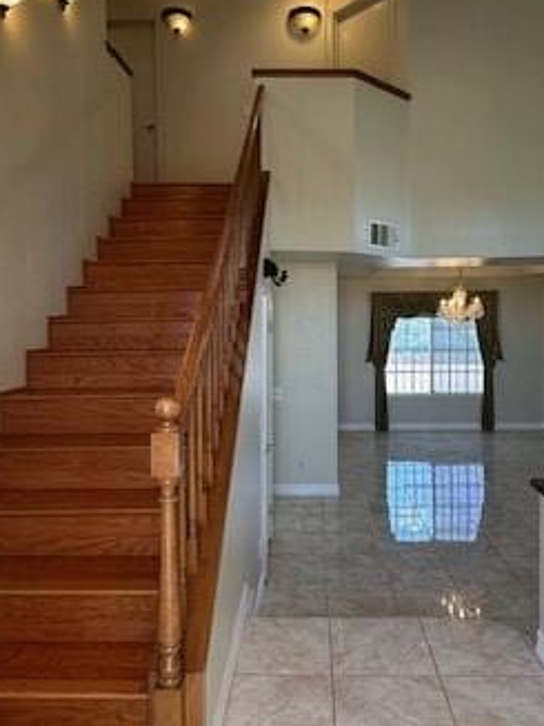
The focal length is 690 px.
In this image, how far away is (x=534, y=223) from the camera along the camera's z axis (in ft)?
19.5

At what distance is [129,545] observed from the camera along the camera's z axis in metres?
2.95

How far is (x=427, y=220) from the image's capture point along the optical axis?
19.7 feet

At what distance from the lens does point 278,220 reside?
18.3 ft

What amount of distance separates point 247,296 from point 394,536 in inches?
98.2

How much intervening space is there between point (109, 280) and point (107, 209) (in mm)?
893

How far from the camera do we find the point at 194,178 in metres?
7.26

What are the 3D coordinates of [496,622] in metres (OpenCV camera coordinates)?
(1.19, 1.37, 3.69)

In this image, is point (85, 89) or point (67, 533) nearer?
point (67, 533)

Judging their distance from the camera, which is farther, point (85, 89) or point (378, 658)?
point (85, 89)

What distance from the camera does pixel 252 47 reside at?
23.4ft

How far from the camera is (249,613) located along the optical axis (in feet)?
12.6

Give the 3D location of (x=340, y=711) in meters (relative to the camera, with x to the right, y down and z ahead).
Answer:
(0.28, 1.39, 2.83)

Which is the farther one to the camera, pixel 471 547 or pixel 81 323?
pixel 471 547

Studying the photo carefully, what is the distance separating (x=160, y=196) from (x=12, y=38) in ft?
7.11

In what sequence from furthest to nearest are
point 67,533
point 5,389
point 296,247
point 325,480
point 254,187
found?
point 325,480, point 296,247, point 254,187, point 5,389, point 67,533

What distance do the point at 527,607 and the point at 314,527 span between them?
2.11m

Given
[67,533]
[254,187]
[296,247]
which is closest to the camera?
[67,533]

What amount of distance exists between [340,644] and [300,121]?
395 cm

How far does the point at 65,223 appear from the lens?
4.48m

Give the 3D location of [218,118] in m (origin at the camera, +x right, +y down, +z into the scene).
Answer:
(-0.56, -2.60, 7.19)

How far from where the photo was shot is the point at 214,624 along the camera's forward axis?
257cm

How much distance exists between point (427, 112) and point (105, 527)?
4606 millimetres
